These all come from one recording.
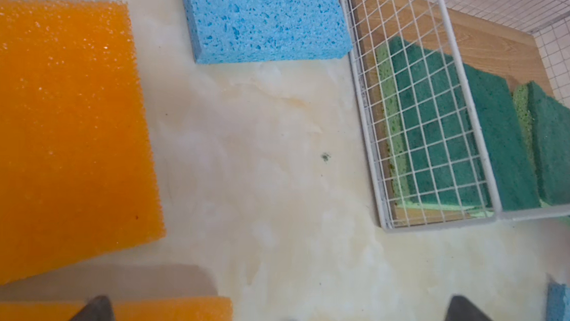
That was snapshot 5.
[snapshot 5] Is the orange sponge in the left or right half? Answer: left
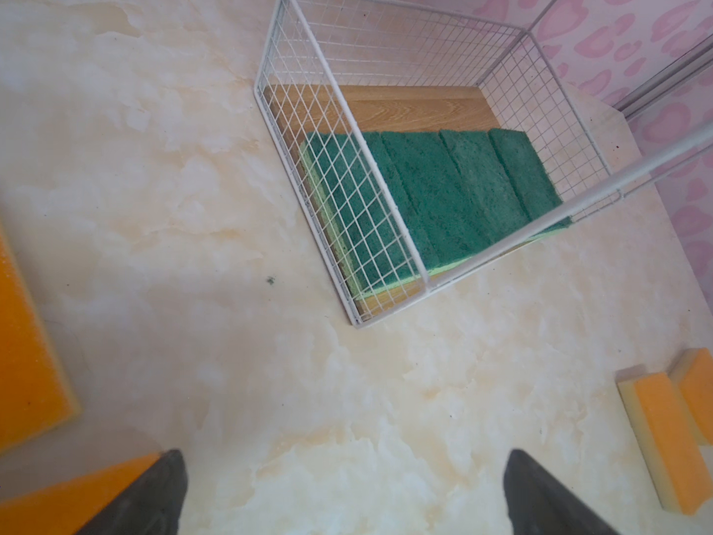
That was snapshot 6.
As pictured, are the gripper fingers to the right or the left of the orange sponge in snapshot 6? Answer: left
